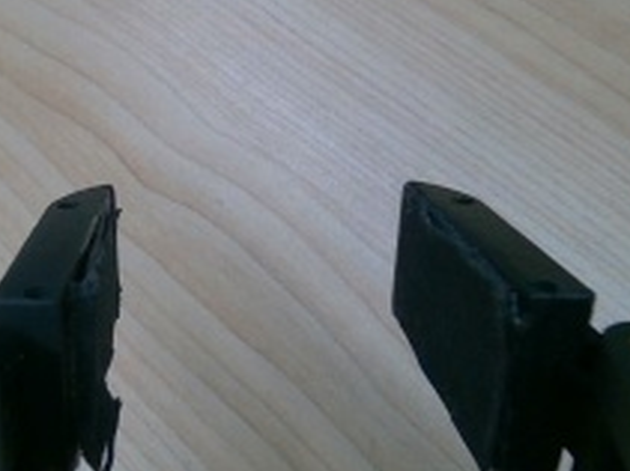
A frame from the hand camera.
(1) How far away does the spot at (494,242) sit from the point where this was shot?
Solution: 8.6 cm
(2) I'd like the distance from the camera to the spot at (446,183).
Solution: 19.2 cm
(3) How far back from the lens is the spot at (291,377)?
Solution: 17.1 cm
(4) Give me the range from the camera to the spot at (389,126).
Solution: 19.8 cm
(5) Of the spot at (544,225) and the spot at (461,257), which lies nearer to the camera?
Solution: the spot at (461,257)
(6) Depth to the spot at (123,13), please.
Solution: 21.2 cm
(7) What is the direct line distance between the spot at (446,183) and the spot at (389,126)?
Solution: 2.4 cm
